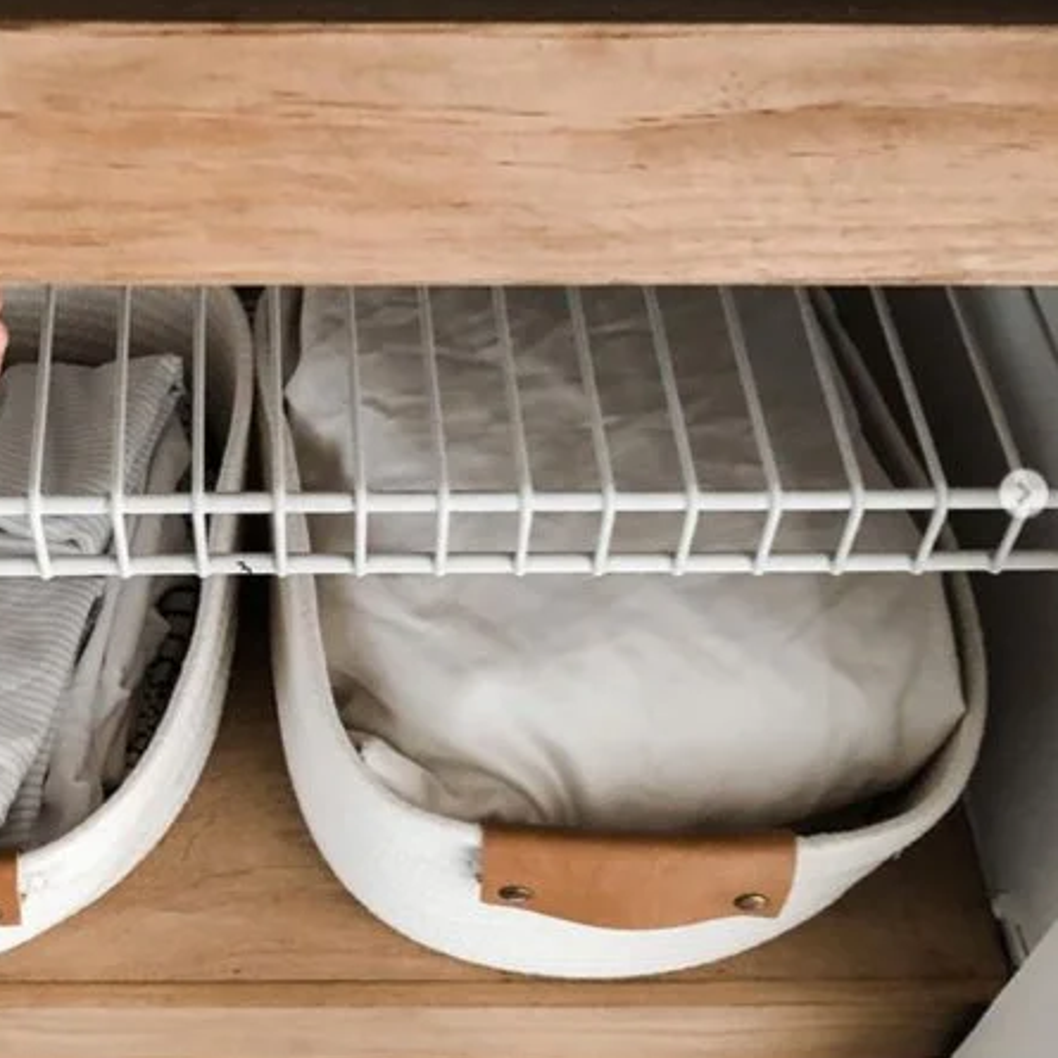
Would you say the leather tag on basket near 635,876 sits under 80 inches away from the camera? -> yes
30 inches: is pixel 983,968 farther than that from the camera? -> yes
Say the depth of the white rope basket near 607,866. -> 42.0 inches
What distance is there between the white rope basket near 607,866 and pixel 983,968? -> 7.3 inches
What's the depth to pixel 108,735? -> 45.9 inches
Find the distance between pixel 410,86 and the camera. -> 32.4 inches
